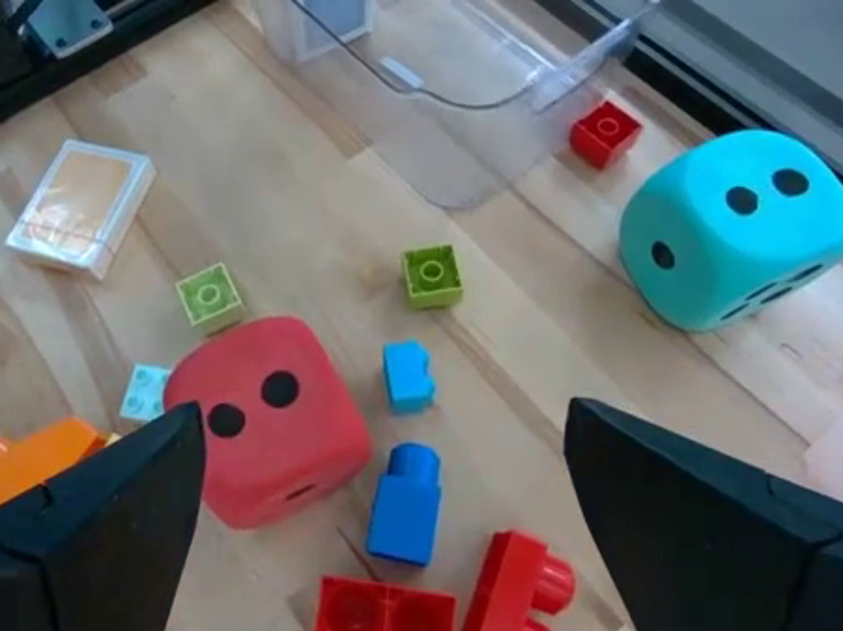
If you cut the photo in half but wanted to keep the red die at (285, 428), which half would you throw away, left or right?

right

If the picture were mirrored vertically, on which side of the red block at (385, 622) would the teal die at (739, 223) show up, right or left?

right

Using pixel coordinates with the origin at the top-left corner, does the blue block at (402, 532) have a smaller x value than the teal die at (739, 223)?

yes

